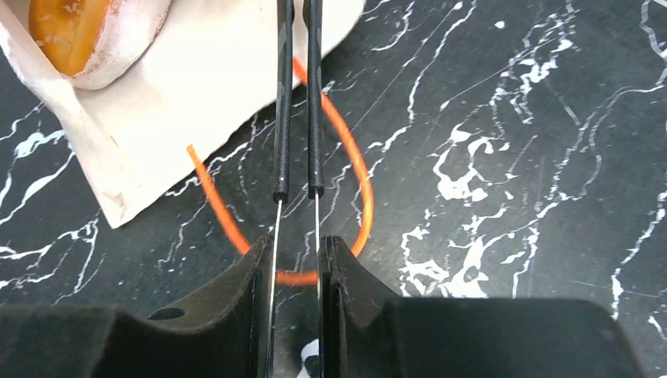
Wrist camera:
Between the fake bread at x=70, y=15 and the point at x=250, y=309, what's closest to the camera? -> the point at x=250, y=309
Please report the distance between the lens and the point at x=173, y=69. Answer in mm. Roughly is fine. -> 227 mm
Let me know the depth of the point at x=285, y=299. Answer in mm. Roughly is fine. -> 196 mm
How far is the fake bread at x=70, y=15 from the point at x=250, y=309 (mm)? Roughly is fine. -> 177 mm
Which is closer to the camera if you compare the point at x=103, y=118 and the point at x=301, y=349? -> the point at x=301, y=349
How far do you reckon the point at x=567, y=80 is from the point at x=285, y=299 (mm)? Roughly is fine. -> 195 mm
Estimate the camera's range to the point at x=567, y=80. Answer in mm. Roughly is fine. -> 215 mm
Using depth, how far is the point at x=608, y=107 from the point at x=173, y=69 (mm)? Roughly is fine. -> 246 mm
